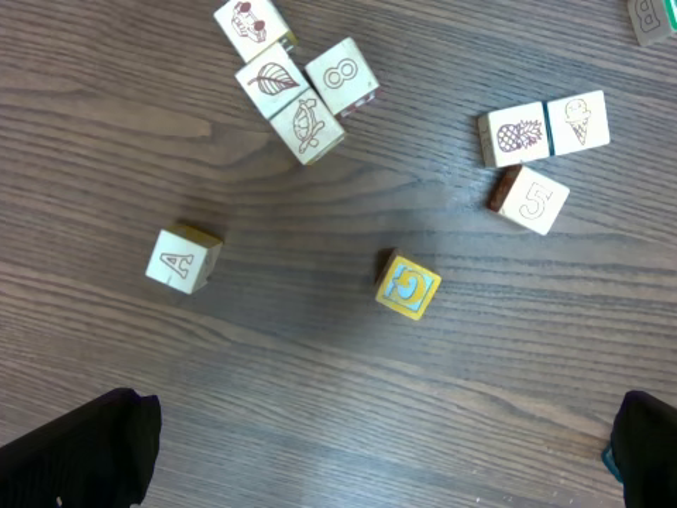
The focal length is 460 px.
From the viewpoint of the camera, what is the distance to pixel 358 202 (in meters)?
0.288

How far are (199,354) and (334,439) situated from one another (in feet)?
0.359

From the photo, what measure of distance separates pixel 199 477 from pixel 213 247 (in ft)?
0.566

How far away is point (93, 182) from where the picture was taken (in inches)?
11.89

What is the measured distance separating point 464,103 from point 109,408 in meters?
0.251

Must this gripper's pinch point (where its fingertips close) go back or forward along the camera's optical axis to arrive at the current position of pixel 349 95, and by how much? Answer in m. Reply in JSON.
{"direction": "forward", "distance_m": 0.153}

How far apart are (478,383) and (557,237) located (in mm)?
108

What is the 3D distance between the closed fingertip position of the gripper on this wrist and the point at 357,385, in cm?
22.1

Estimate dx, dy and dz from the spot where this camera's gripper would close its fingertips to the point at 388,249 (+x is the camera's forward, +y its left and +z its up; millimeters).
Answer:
(196, -27, 37)

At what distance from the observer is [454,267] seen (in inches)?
11.38

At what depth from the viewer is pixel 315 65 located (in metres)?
0.247

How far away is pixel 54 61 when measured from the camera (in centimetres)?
29.1

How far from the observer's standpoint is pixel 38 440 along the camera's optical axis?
0.073 metres

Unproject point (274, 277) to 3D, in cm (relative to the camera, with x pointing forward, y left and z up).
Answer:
(30.2, 4.1, -1.5)

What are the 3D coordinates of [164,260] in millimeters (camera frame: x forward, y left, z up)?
(275, 101, -4)

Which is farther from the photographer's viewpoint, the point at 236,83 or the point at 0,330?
the point at 0,330

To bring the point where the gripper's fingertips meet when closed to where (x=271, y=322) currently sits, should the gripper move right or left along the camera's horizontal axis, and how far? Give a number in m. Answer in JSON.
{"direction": "left", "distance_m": 0.049}

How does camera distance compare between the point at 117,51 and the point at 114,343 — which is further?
the point at 114,343

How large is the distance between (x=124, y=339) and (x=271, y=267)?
114 mm

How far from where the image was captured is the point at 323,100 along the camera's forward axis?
252 mm

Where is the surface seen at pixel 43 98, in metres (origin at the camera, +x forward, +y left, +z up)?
(0.296, 0.184, 0.097)

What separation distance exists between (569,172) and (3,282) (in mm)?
376

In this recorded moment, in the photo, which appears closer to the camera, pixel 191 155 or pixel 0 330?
pixel 191 155

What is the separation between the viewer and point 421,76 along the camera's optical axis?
27.2 cm

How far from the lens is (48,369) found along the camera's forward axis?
328 mm
